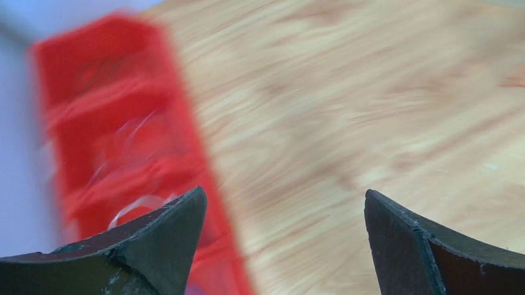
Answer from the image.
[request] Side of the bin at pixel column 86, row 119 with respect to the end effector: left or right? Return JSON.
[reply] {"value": "left"}
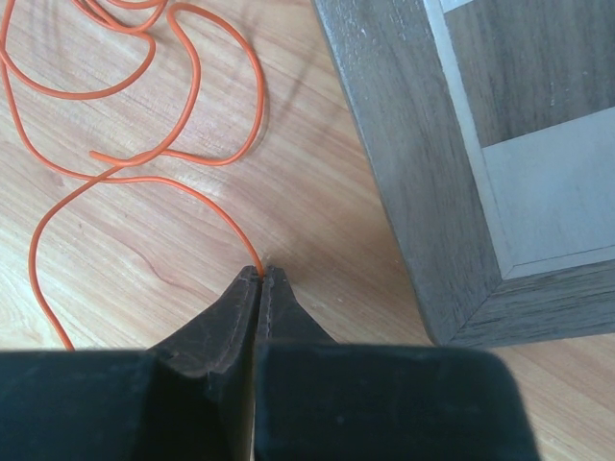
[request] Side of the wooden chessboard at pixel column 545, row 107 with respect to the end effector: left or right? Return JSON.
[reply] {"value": "right"}
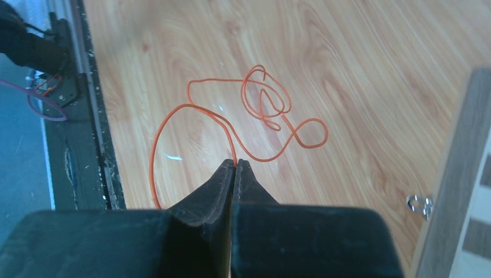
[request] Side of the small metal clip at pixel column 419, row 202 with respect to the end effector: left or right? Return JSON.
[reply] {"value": "right"}
